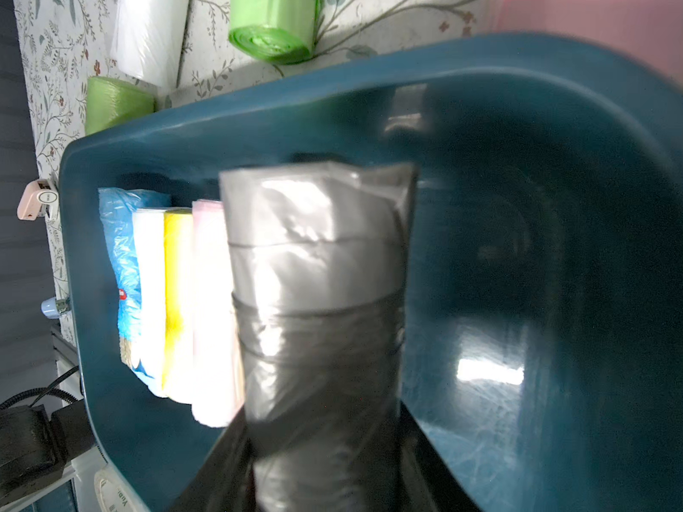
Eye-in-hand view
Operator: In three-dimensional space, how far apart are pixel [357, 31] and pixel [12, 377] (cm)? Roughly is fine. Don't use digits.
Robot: eighty-three centimetres
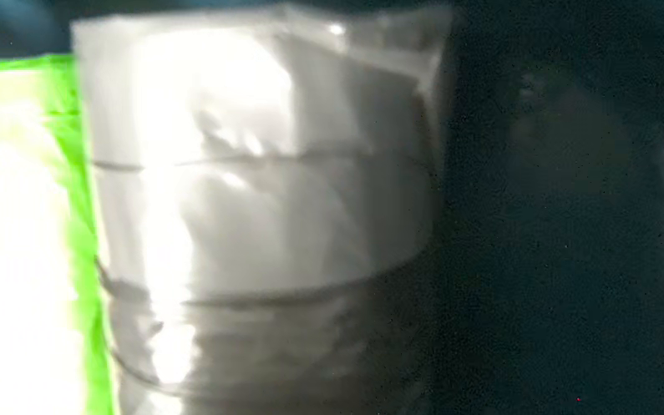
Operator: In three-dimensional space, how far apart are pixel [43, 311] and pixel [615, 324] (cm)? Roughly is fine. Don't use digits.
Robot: ten centimetres
